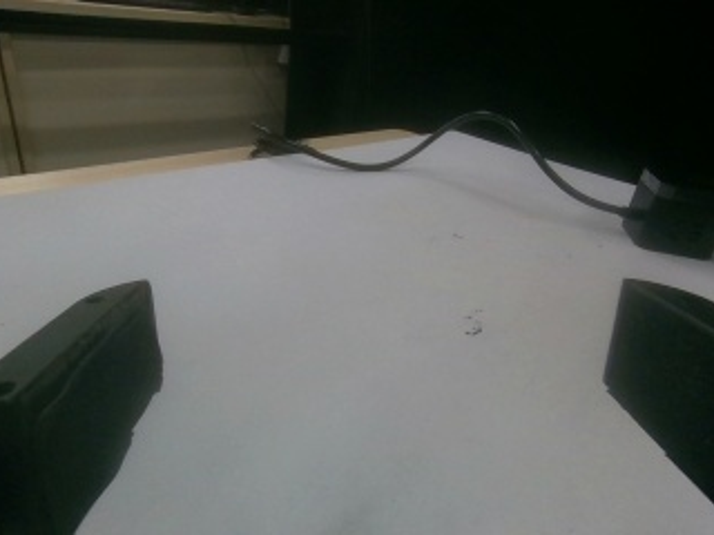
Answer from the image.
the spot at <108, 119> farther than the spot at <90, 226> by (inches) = 41.8
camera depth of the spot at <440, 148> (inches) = 24.3
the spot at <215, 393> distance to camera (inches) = 8.1
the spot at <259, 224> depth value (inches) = 13.9
